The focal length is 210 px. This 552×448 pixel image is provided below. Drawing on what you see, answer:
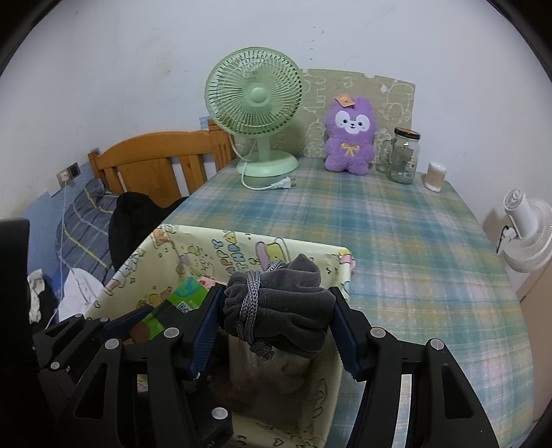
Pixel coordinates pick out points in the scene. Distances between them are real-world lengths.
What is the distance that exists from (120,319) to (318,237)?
289mm

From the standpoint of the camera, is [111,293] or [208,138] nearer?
[111,293]

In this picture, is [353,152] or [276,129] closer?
[276,129]

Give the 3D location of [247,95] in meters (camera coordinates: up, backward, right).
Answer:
(0.287, -0.359, -0.055)

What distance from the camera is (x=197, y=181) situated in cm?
76.8

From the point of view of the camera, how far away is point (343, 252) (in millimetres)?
165

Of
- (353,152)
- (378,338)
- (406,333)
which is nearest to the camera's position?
(378,338)

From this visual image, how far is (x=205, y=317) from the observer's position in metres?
0.09

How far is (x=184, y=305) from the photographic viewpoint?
0.452ft

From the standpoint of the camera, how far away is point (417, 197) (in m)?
0.42

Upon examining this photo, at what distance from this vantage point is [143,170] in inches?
31.27

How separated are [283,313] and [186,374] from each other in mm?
52

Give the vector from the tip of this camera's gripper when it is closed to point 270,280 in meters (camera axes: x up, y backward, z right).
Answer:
(0.014, 0.023, -0.003)

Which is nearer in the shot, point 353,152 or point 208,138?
point 353,152

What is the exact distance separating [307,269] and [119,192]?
4.056 feet

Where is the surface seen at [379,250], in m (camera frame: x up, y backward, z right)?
(-0.021, -0.299, 0.162)

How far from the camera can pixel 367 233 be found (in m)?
0.33

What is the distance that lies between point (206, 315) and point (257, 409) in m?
0.13

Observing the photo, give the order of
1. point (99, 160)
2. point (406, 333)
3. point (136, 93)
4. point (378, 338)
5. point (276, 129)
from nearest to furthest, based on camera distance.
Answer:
point (378, 338), point (406, 333), point (276, 129), point (136, 93), point (99, 160)

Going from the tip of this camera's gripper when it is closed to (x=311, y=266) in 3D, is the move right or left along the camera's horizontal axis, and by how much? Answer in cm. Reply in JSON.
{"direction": "right", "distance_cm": 2.0}

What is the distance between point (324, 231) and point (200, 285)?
0.785 ft

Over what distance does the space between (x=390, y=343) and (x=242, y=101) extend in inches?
17.96

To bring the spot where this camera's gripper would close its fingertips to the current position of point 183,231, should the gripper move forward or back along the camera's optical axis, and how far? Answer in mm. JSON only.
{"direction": "forward", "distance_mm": 74}

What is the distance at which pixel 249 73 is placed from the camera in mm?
338

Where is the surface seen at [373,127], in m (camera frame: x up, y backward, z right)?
(0.290, -0.462, 0.262)

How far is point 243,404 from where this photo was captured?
0.477 ft

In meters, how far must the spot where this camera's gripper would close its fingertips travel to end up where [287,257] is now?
0.06
